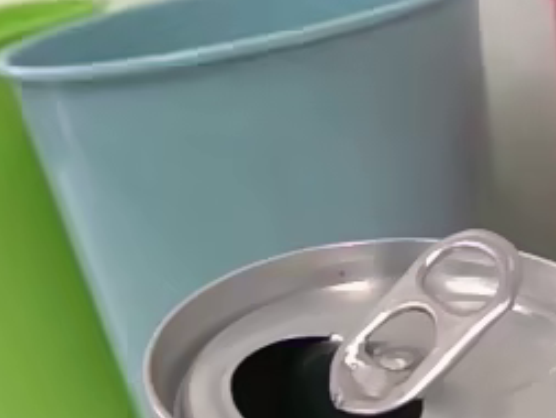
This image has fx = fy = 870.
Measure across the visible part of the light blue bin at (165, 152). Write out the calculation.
Physical size ≈ 14.1 cm
Opposite edges: (72, 232), (481, 59)
Apparent size = √((481 - 72)² + (232 - 59)²) = 444 px
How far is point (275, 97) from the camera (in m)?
0.229
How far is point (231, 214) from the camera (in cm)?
24.5
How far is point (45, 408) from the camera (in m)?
0.402
